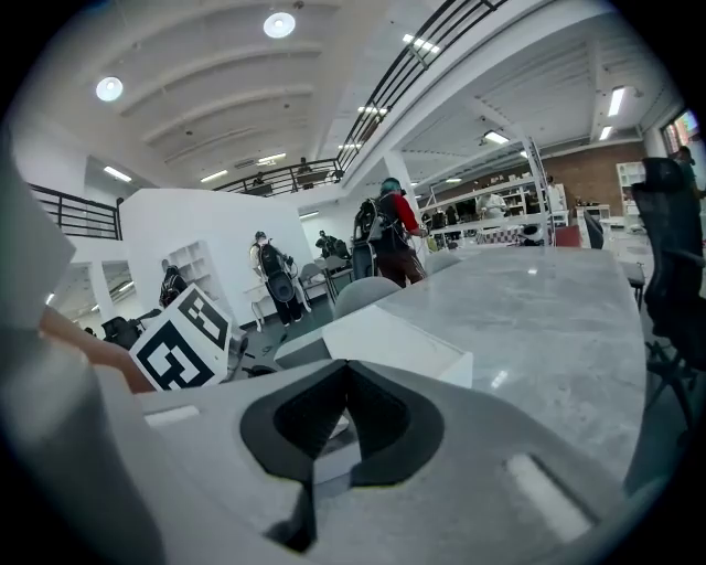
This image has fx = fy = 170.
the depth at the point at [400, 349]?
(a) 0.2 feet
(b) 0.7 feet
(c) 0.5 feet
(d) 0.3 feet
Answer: (b)
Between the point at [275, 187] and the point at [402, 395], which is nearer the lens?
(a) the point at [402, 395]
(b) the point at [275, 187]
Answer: (a)
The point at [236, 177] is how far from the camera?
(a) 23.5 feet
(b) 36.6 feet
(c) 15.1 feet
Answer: (c)
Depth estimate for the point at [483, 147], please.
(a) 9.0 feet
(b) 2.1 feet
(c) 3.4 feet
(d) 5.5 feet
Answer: (a)
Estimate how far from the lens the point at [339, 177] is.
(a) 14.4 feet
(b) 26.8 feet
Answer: (a)
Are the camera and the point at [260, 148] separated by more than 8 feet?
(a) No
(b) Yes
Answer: (b)
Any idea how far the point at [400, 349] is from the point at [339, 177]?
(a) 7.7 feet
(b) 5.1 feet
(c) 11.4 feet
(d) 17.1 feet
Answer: (d)
